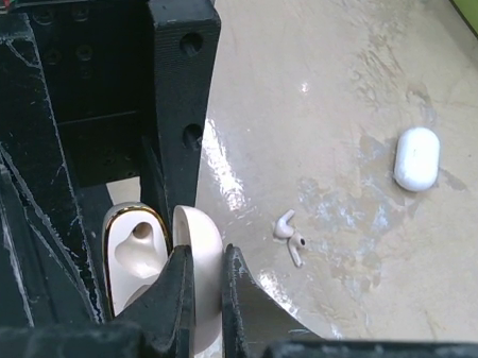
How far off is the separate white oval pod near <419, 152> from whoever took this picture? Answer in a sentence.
The depth of the separate white oval pod near <419, 152> is 40.6 cm.
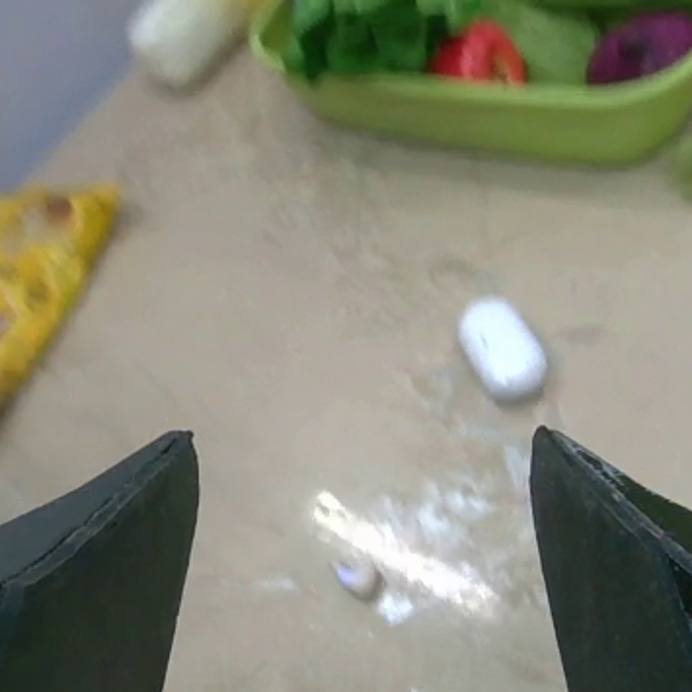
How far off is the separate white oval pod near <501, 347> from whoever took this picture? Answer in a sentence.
The depth of the separate white oval pod near <501, 347> is 43.5 cm.
